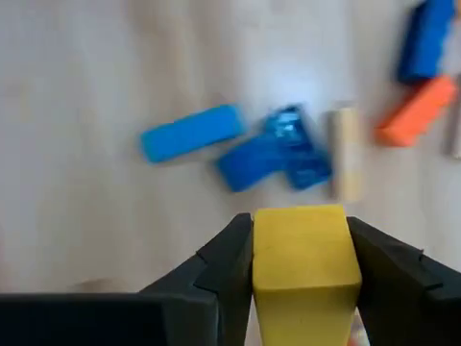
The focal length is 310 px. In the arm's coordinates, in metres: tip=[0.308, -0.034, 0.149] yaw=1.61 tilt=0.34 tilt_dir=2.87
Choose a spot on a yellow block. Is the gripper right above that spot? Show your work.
Yellow block: pixel (305, 259)
Where the gripper would land: (300, 227)
Error right in the picture ≈ -0.003 m
Error up in the picture ≈ -0.005 m
Picture right, in the arm's axes = (cos(yaw), sin(yaw)) = (cos(1.61), sin(1.61)) = (-0.039, 0.999)
Picture up, in the arm's axes = (-sin(yaw), cos(yaw)) = (-0.999, -0.039)
Move = error right × picture right + error up × picture up = -0.003 × (-0.039, 0.999) + (-0.005) × (-0.999, -0.039) = (0.005, -0.003) m
Target = tip + move = (0.308, -0.034) + (0.005, -0.003) = (0.313, -0.037) m
Distance to move = √(0.005² + (-0.003)²) = 0.006 m
Lined up (within 0.02 m)? 0.006 < 0.02, so yes
